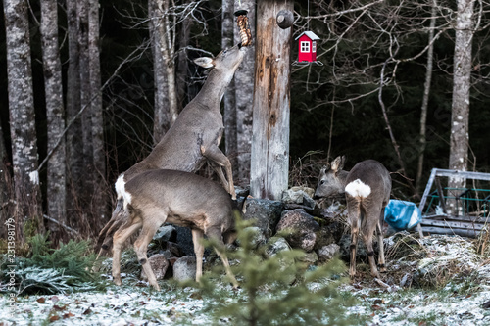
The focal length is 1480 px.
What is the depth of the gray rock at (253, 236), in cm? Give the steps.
Edge pixels: (235, 239), (265, 242)
Actual span: about 35.6 cm
Span in the image = sqrt((265 - 235)^2 + (242 - 239)^2) = 30 px
Distance from the camera = focal length * actual span / span in the image = 1480 * 35.6 / 30 = 1756.3 cm
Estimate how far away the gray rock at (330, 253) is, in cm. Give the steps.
Edge pixels: (317, 255), (340, 248)
Actual span: about 28.2 cm
Span in the image = sqrt((340 - 317)^2 + (255 - 248)^2) = 24 px
Distance from the camera = focal length * actual span / span in the image = 1480 * 28.2 / 24 = 1739.0 cm
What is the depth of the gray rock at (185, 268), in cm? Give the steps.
Edge pixels: (184, 255), (184, 282)
Actual span: about 30.0 cm
Span in the image = 282 - 255 = 27 px
Distance from the camera = focal length * actual span / span in the image = 1480 * 30.0 / 27 = 1644.4 cm
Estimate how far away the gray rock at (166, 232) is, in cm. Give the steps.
Edge pixels: (153, 237), (176, 237)
Actual span: about 29.9 cm
Span in the image = 176 - 153 = 23 px
Distance from the camera = focal length * actual span / span in the image = 1480 * 29.9 / 23 = 1924.0 cm
